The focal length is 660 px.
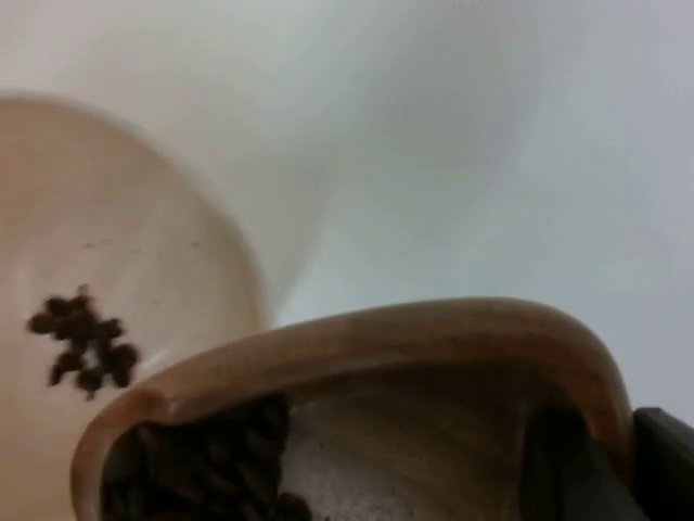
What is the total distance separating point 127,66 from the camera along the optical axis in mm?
289

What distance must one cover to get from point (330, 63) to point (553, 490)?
0.233 meters

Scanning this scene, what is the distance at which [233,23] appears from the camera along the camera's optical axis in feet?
0.944

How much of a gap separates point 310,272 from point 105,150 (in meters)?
0.103

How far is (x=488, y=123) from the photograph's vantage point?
287 millimetres

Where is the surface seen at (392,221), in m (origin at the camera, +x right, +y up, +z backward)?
(0.020, 0.025, -0.290)

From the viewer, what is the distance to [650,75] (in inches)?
11.24

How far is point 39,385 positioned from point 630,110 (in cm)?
28.2

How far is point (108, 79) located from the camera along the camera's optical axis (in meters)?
0.289

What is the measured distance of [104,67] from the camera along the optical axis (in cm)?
28.9

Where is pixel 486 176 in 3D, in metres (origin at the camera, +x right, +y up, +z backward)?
(0.061, 0.045, -0.288)

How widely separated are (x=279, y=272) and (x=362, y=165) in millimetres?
60

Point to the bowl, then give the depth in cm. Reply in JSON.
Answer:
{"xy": [152, 244], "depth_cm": 28.6}

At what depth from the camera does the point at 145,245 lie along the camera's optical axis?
0.287 metres

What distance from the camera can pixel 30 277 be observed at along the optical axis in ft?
0.950
